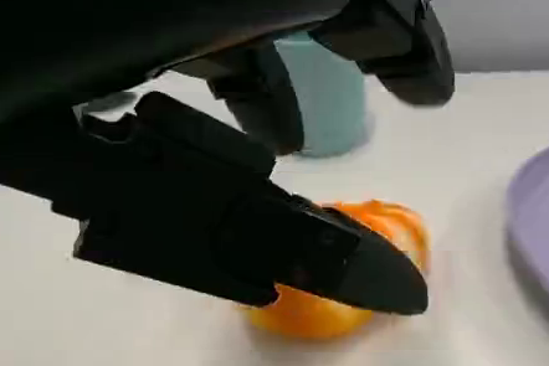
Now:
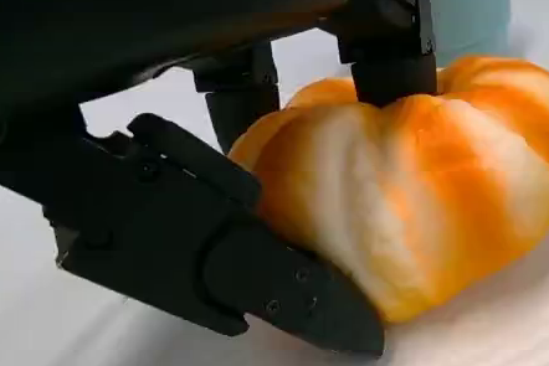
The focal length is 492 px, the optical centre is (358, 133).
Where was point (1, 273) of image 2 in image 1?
[45, 285]
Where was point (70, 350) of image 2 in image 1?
[144, 313]
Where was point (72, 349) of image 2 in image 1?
[146, 312]
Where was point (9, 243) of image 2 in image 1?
[33, 268]
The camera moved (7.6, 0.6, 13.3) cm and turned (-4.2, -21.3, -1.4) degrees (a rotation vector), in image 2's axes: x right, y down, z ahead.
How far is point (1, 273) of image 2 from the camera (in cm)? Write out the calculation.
Same point in image 1: (45, 285)
Lens distortion: too large to triangulate
Depth by eye ~ 19.4 cm
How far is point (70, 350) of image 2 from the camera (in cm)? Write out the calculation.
Same point in image 1: (144, 313)
Lens distortion: small
With the camera's turn undone = (144, 313) rotated by (4.2, 21.3, 1.4) degrees = (338, 257)
Shift in x = 338 - 70 = 268 px
Pixels from centre = 338 - 358 = -20 px
Depth = (focal length * move right - pixels from centre * move ahead) / shift = (492 * 7.6 - (-20) * 13.3) / 268 = (3739.2 - (-266)) / 268 = 4005.2 / 268 = 14.9 cm
